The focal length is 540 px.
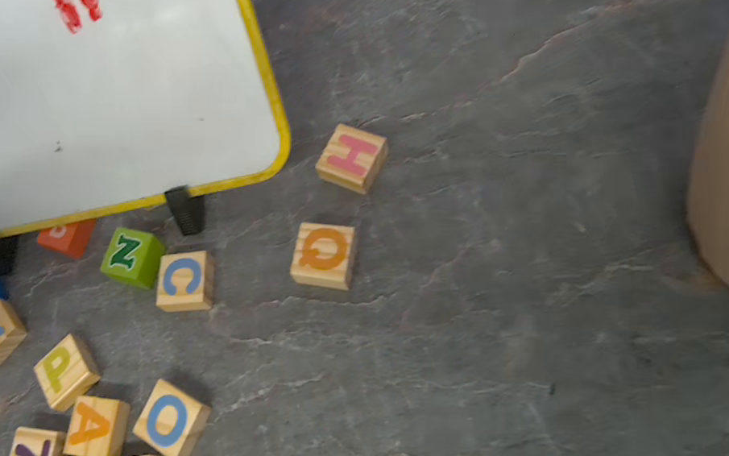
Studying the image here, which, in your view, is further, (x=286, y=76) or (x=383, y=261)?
(x=286, y=76)

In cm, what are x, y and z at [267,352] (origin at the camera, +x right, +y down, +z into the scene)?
(-5.4, 6.3, 29.0)

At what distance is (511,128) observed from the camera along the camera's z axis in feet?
1.06

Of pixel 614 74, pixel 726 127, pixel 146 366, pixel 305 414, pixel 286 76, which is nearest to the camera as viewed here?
pixel 726 127

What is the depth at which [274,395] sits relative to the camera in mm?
280

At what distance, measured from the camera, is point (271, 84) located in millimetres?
278

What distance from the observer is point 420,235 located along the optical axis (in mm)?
305

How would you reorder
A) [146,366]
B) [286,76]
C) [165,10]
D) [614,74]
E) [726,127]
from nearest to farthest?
[726,127]
[165,10]
[146,366]
[614,74]
[286,76]

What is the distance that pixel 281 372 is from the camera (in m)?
0.28

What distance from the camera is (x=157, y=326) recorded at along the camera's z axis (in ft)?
1.00

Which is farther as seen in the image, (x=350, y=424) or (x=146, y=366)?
(x=146, y=366)

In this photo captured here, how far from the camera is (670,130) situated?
0.31m

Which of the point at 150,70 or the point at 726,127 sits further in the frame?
the point at 150,70

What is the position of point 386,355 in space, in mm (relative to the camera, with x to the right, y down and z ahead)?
(7, 59, 282)

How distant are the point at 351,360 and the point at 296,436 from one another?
0.04m

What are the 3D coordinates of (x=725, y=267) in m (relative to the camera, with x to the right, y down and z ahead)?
(0.140, 0.015, 0.269)

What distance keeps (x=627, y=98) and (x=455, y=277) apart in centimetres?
12.3

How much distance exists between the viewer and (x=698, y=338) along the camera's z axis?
0.27m

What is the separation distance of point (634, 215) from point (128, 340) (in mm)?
270

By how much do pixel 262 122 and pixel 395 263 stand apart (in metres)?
0.10

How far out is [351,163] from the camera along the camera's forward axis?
313 mm

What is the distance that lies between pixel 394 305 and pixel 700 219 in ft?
0.43

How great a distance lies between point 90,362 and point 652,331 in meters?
0.28
